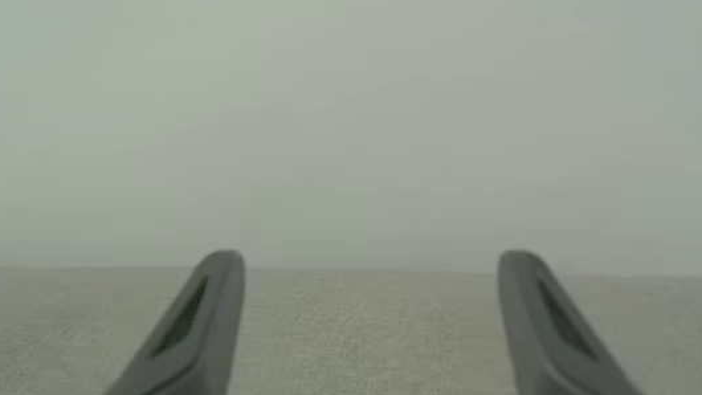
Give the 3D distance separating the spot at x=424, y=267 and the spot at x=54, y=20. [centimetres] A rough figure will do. ~47 cm
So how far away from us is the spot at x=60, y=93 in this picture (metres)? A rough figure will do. 0.73 m.
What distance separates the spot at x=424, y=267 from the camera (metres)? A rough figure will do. Depth: 0.69 m.
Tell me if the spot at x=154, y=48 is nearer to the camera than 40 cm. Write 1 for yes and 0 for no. 0
